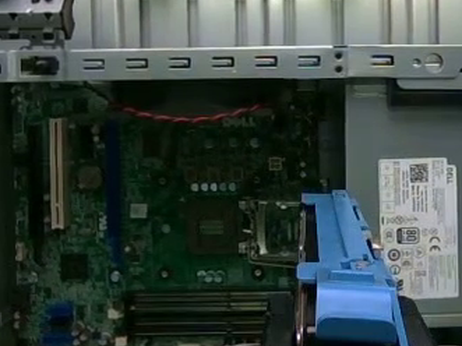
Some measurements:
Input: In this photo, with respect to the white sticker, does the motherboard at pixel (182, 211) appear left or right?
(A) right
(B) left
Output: B
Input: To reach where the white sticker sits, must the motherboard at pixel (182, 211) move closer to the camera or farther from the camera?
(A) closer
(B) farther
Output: A
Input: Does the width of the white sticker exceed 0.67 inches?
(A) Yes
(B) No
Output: A
